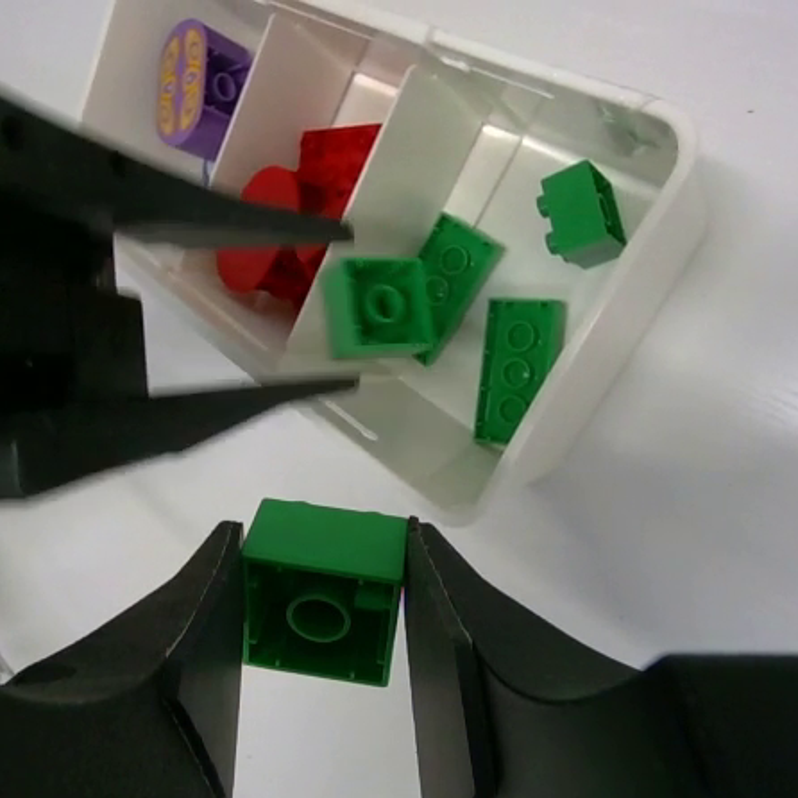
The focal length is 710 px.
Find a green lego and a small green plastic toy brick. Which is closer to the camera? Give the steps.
Green lego: pixel (578, 201), depth ~ 26.7 cm
Small green plastic toy brick: pixel (322, 564), depth ~ 13.3 cm
Comparison: 13.3 < 26.7
Answer: small green plastic toy brick
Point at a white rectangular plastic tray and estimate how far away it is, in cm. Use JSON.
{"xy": [482, 120], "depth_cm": 31.4}
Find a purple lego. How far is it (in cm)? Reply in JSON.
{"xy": [204, 70], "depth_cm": 34.8}
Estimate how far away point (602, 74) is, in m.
0.293
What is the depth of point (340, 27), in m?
0.282
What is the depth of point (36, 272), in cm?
19.2
